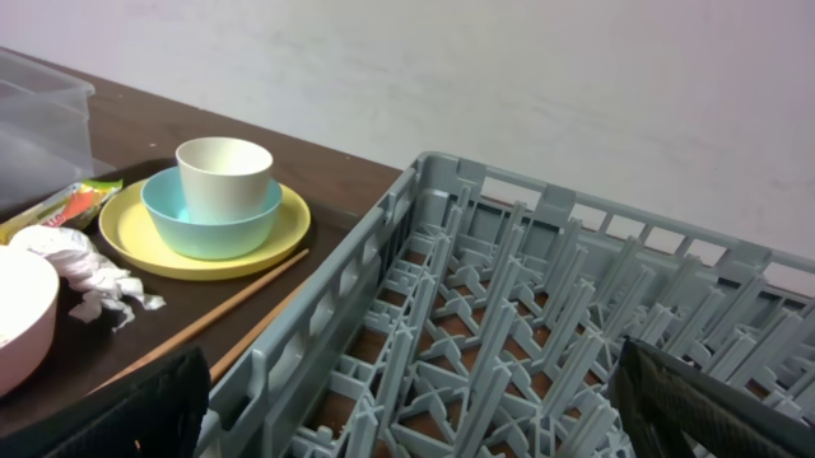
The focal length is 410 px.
Q1. Q: how far are the fingertips from the light blue bowl at (x=219, y=241) (inches)?
A1. Around 11.7 inches to the light blue bowl at (x=219, y=241).

Q2. Q: how far are the fingertips from the chopstick at (x=191, y=331) (inches)?
A2. Around 10.0 inches to the chopstick at (x=191, y=331).

Q3. Q: how far are the fingertips from the small white cup at (x=224, y=185) (inches)?
A3. Around 11.2 inches to the small white cup at (x=224, y=185).

